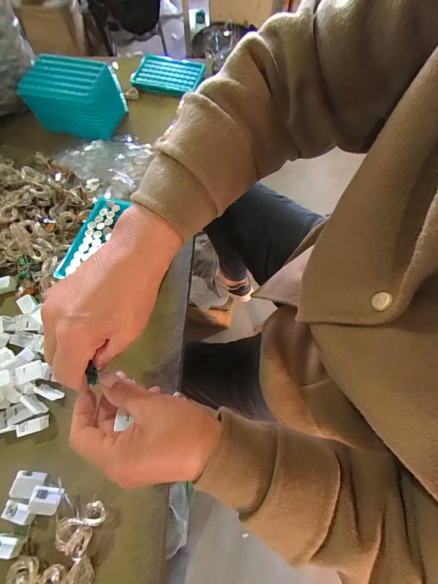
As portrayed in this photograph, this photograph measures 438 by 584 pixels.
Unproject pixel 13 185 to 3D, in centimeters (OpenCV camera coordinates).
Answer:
(-29.7, -15.4, 36.9)

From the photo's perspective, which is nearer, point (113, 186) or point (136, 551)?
point (136, 551)

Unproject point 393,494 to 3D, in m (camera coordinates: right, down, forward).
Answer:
(0.142, 0.165, 0.207)

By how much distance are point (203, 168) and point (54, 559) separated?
371mm

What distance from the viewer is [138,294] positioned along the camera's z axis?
196mm

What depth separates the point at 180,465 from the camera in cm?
19.3

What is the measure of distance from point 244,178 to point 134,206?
10.2cm

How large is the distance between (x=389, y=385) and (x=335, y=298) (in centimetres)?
8.1

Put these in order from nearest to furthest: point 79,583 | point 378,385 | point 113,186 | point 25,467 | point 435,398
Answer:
point 435,398 < point 378,385 < point 79,583 < point 25,467 < point 113,186

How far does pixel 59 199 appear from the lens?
386 millimetres

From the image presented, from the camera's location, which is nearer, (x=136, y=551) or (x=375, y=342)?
(x=375, y=342)

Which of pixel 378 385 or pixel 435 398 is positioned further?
pixel 378 385

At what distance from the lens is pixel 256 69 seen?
7.99 inches

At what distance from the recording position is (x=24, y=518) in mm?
233

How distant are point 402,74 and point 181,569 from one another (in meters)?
1.01

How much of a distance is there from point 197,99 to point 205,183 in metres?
0.07

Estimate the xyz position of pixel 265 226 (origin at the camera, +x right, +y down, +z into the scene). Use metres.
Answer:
(0.089, -0.126, 0.491)

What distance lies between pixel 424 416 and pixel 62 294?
24.7cm

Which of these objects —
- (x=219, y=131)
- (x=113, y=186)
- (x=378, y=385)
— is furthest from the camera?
(x=113, y=186)

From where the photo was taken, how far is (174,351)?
31.3cm

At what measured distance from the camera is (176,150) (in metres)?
0.20

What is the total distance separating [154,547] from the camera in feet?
0.78

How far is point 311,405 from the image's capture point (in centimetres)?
33.7
